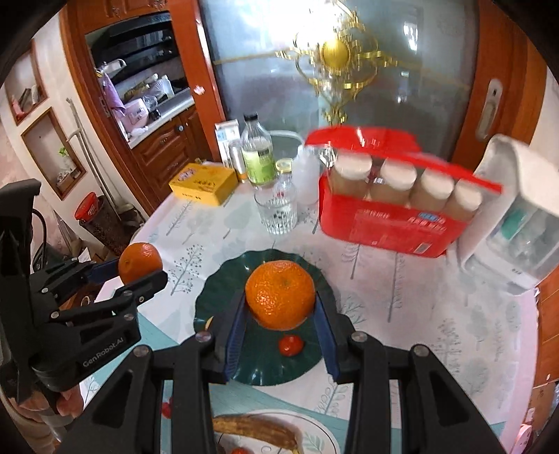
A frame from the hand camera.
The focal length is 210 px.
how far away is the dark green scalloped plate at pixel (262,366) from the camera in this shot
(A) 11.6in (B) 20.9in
(A) 11.6in
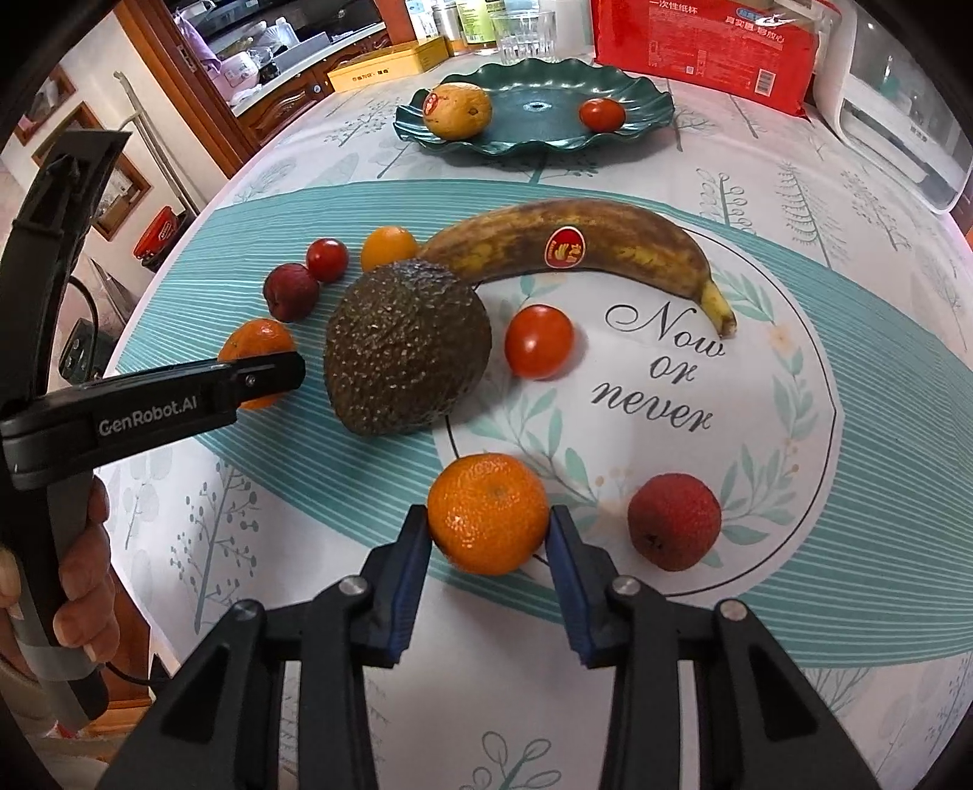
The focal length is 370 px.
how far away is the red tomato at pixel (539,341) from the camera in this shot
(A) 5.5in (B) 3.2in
(A) 5.5in
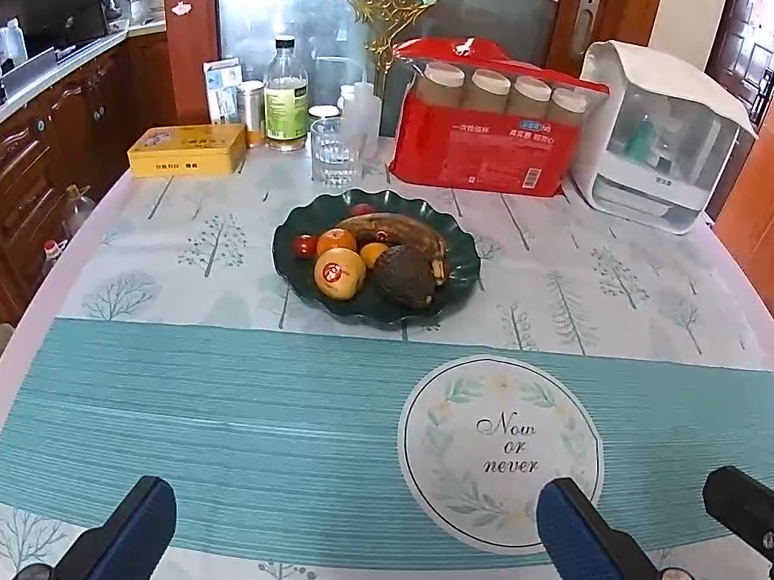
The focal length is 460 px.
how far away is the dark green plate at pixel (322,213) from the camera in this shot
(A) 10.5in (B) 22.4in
(B) 22.4in
